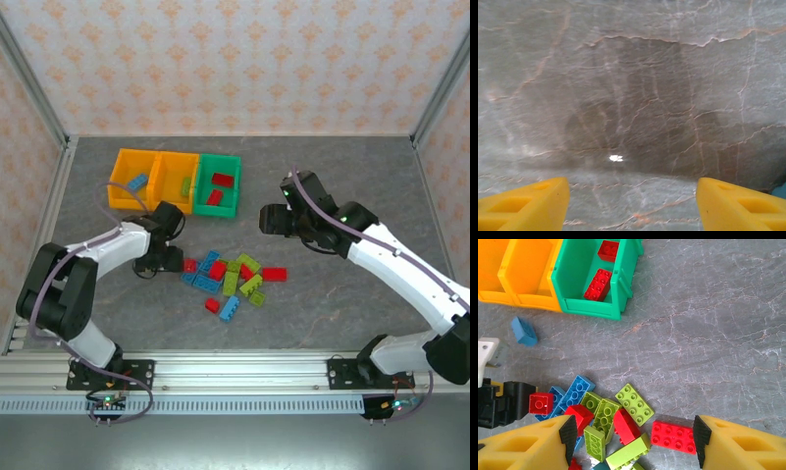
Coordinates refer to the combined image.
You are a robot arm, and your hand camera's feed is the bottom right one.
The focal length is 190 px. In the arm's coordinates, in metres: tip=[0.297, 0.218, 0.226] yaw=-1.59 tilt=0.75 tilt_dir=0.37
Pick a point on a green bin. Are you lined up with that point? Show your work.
Green bin: pixel (574, 272)
Where the gripper would land if it went straight down: (679, 405)
Offset right in the picture ~ -0.174 m
Offset up in the picture ~ 0.238 m
Picture right, in the arm's axes = (cos(yaw), sin(yaw)) = (cos(-1.59), sin(-1.59)) = (-0.019, -1.000)
Picture up, in the arm's axes = (-sin(yaw), cos(yaw)) = (1.000, -0.019)
Move = offset right * picture right + offset up * picture up = -0.174 * (-0.019, -1.000) + 0.238 * (1.000, -0.019) = (0.241, 0.169) m
New position = tip + move = (0.297, 0.218) + (0.241, 0.169) = (0.538, 0.387) m
Distance to move = sqrt(0.241**2 + 0.169**2) = 0.294 m
Lined up (within 0.02 m)? 0.294 >= 0.02, so no
